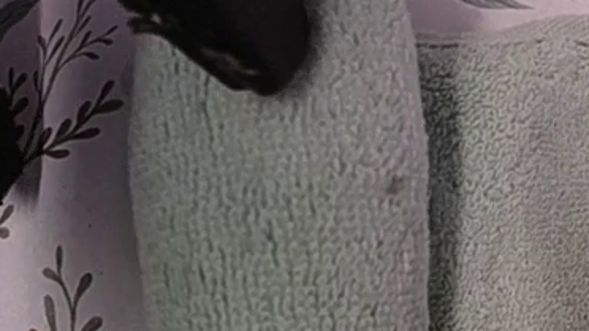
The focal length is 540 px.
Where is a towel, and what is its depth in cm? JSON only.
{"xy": [279, 206], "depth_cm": 7.2}
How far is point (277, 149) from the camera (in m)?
0.073
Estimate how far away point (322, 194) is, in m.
0.073
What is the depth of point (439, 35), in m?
0.127
